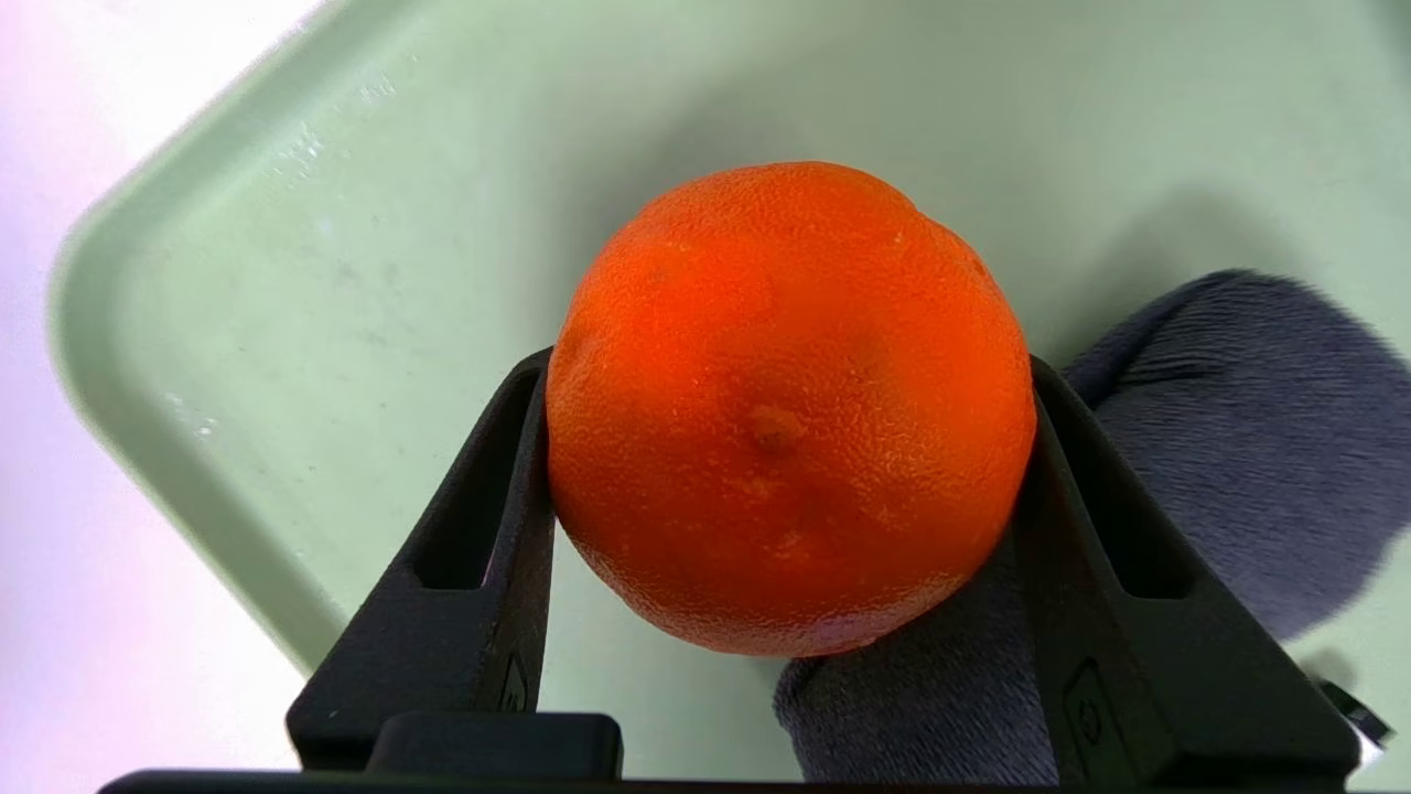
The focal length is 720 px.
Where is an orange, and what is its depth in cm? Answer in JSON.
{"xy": [790, 393], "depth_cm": 8.1}
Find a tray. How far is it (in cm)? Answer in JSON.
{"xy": [321, 274], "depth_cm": 15.7}
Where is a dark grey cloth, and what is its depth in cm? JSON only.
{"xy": [1247, 393], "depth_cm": 11.2}
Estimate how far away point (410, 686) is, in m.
0.069
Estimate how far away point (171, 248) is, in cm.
15.7
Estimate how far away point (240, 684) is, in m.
0.178
